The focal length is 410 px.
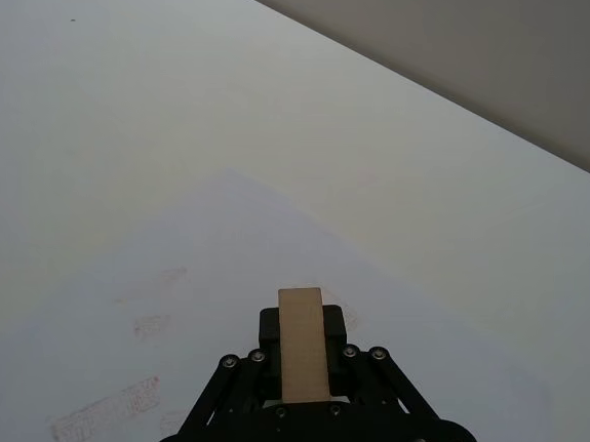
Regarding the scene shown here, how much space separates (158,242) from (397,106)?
0.194 meters

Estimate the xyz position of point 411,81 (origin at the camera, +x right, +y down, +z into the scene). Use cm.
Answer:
(9.1, -10.9, 31.5)

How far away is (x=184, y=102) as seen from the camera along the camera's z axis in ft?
0.908

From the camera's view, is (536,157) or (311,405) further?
(536,157)

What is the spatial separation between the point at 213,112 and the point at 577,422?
263 mm

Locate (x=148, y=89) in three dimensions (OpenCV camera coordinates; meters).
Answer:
(-0.103, -0.093, 0.281)

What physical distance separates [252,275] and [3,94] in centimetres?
21.5

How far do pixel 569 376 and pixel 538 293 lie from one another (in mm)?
43

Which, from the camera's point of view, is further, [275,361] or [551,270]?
[551,270]

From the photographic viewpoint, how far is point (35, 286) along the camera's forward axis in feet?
0.632

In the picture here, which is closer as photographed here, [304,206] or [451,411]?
[451,411]

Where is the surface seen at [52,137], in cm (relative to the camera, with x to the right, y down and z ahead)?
(-15.1, -5.2, 24.8)

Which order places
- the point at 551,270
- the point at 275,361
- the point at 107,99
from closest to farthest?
the point at 275,361
the point at 551,270
the point at 107,99

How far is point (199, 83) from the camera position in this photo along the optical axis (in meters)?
0.289

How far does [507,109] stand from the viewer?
0.973ft

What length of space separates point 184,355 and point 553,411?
172 mm

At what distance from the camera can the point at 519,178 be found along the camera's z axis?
26.6 cm

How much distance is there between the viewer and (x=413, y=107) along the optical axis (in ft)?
0.972

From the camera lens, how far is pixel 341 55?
1.056ft

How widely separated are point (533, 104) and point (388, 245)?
0.160m

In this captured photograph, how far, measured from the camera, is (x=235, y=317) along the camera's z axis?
0.195 metres

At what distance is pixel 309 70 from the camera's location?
0.309 meters

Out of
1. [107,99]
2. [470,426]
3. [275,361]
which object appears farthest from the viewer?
[107,99]
